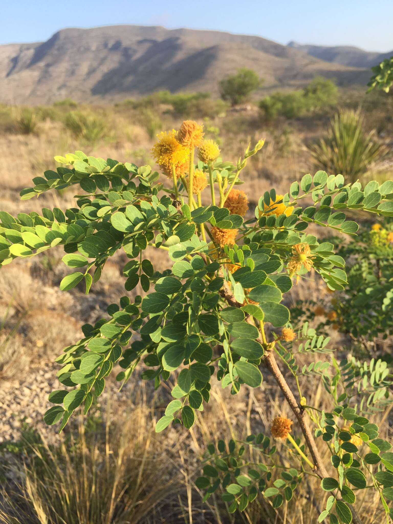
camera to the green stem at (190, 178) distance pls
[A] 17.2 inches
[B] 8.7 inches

B

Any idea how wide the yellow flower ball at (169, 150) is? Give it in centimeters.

2.0 centimeters

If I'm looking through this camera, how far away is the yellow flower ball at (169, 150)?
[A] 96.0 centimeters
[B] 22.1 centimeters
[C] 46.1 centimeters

B

